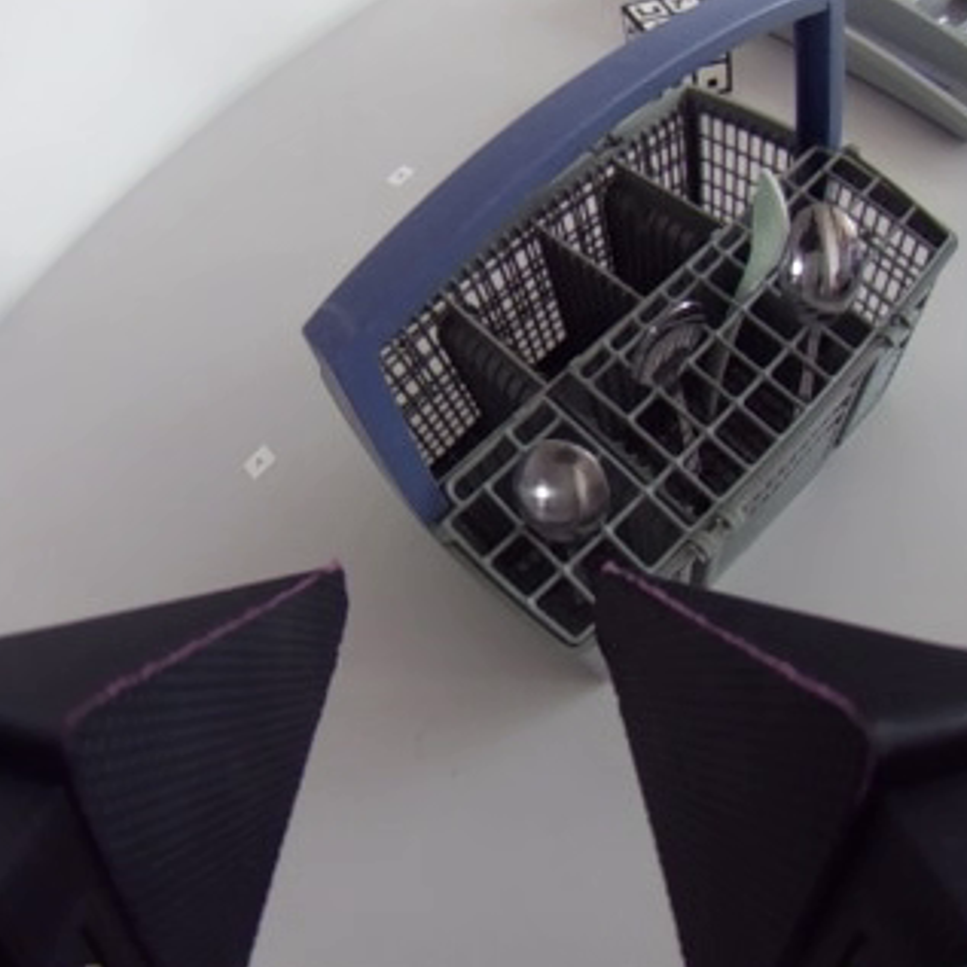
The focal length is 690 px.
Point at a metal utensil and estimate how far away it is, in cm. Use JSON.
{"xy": [556, 477], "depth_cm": 20.6}
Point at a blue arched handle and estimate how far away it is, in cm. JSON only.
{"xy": [471, 212], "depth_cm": 14.9}
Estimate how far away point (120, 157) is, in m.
0.586
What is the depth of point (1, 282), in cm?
56.3
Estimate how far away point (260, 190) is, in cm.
53.3
